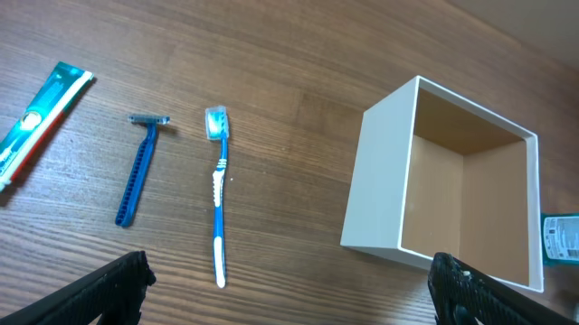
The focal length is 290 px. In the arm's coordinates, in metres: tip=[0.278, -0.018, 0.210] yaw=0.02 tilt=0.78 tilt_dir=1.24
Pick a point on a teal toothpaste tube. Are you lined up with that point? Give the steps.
Teal toothpaste tube: at (69, 78)
Going straight down, the gripper lands at: (218, 250)
Gap right in the picture ≈ -0.154 m
Gap up in the picture ≈ 0.160 m
Picture right, in the arm's axes = (cos(yaw), sin(yaw)) = (cos(0.02), sin(0.02)) = (1.000, 0.020)
Picture up, in the arm's axes = (-sin(yaw), cos(yaw)) = (-0.020, 1.000)
Move = gap right * picture right + gap up * picture up = -0.154 * (1.000, 0.020) + 0.160 * (-0.020, 1.000) = (-0.157, 0.157) m
New position = tip + move = (0.278, -0.018) + (-0.157, 0.157) = (0.121, 0.139) m
Distance to move = sqrt((-0.157)^2 + 0.157^2) = 0.222 m
Lined up (within 0.02 m)? 0.222 >= 0.02, so no
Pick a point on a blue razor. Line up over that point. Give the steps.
Blue razor: at (149, 120)
Going straight down, the gripper lands at: (218, 250)
Gap right in the picture ≈ -0.077 m
Gap up in the picture ≈ 0.126 m
Picture right, in the arm's axes = (cos(yaw), sin(yaw)) = (cos(0.02), sin(0.02)) = (1.000, 0.020)
Picture up, in the arm's axes = (-sin(yaw), cos(yaw)) = (-0.020, 1.000)
Move = gap right * picture right + gap up * picture up = -0.077 * (1.000, 0.020) + 0.126 * (-0.020, 1.000) = (-0.080, 0.124) m
New position = tip + move = (0.278, -0.018) + (-0.080, 0.124) = (0.198, 0.106) m
Distance to move = sqrt((-0.080)^2 + 0.124^2) = 0.148 m
Already lined up (within 0.02 m)? 0.148 >= 0.02, so no
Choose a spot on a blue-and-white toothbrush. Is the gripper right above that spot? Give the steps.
Blue-and-white toothbrush: at (215, 113)
Going straight down, the gripper lands at: (218, 250)
Gap right in the picture ≈ -0.013 m
Gap up in the picture ≈ 0.143 m
Picture right, in the arm's axes = (cos(yaw), sin(yaw)) = (cos(0.02), sin(0.02)) = (1.000, 0.020)
Picture up, in the arm's axes = (-sin(yaw), cos(yaw)) = (-0.020, 1.000)
Move = gap right * picture right + gap up * picture up = -0.013 * (1.000, 0.020) + 0.143 * (-0.020, 1.000) = (-0.016, 0.143) m
New position = tip + move = (0.278, -0.018) + (-0.016, 0.143) = (0.262, 0.125) m
Distance to move = sqrt((-0.016)^2 + 0.143^2) = 0.144 m
Lined up (within 0.02 m)? 0.144 >= 0.02, so no
